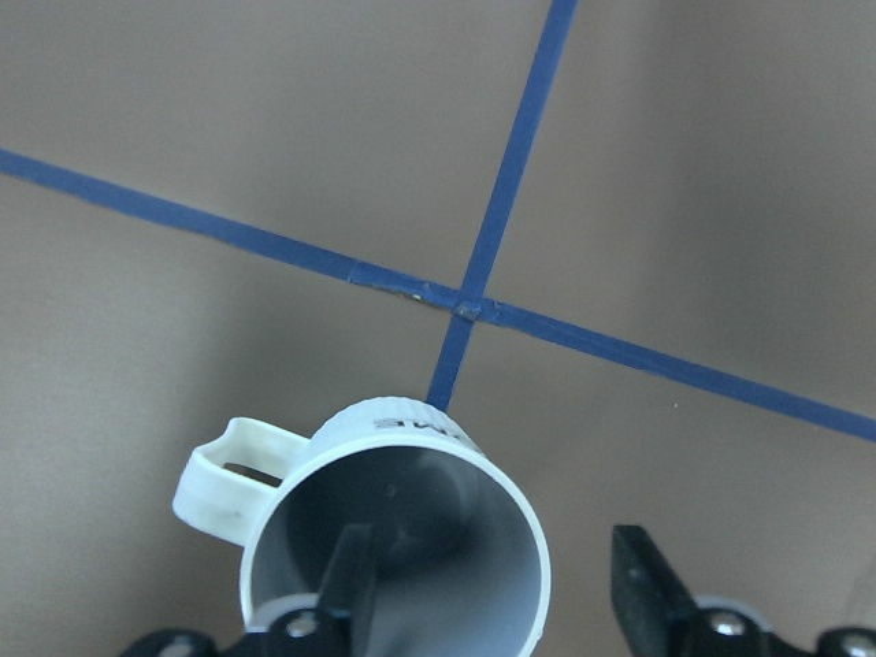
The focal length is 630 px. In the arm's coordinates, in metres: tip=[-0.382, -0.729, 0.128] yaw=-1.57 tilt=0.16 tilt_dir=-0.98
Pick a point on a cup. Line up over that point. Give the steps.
Cup: pixel (390, 466)
Where the gripper would land: (437, 461)
Offset right in the image ≈ -0.020 m
Offset up in the image ≈ -0.002 m
Image right, in the arm's axes = (cos(yaw), sin(yaw)) = (cos(-1.57), sin(-1.57)) = (0.001, -1.000)
Image up, in the arm's axes = (-sin(yaw), cos(yaw)) = (1.000, 0.001)
Move = offset right * image right + offset up * image up = -0.020 * (0.001, -1.000) + (-0.002) * (1.000, 0.001) = (-0.002, 0.020) m
New position = tip + move = (-0.382, -0.729) + (-0.002, 0.020) = (-0.384, -0.709) m
Distance to move = sqrt((-0.002)^2 + 0.020^2) = 0.02010 m
Lined up before moving (within 0.02 m)? 0.02010 >= 0.02, so no
